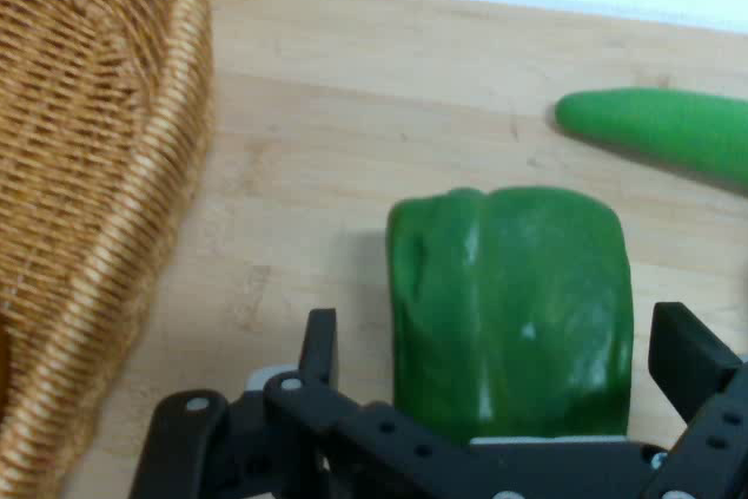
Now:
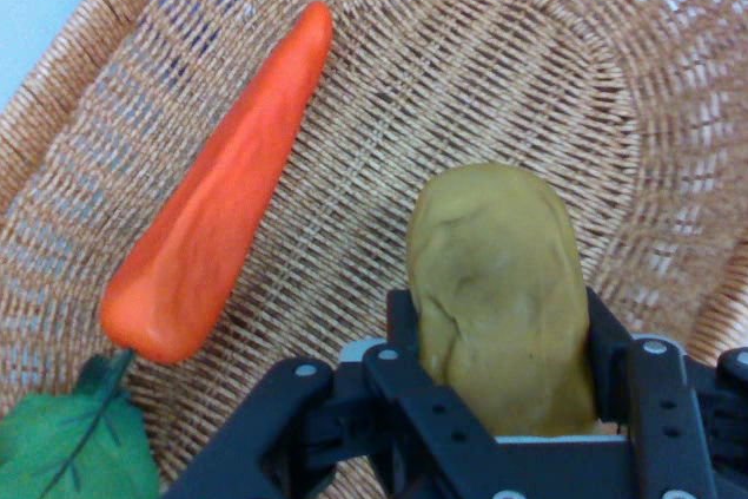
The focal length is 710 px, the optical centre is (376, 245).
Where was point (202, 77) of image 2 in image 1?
out of view
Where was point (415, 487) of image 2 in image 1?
on the gripper
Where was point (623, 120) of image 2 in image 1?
[126, 94]
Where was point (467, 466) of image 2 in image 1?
on the gripper
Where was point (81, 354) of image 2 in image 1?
out of view
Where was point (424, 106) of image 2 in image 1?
out of view
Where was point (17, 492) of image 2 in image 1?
out of view
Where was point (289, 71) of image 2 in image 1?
out of view
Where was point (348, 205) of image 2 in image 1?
out of view
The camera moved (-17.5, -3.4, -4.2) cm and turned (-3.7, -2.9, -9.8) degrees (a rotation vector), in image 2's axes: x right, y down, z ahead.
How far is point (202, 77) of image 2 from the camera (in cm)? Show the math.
Match in image 1: out of view, so can't triangulate
Estimated depth ≈ 32.3 cm
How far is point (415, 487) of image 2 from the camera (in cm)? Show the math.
Match in image 1: it moves with the camera, so can't triangulate
Estimated depth ≈ 10.5 cm
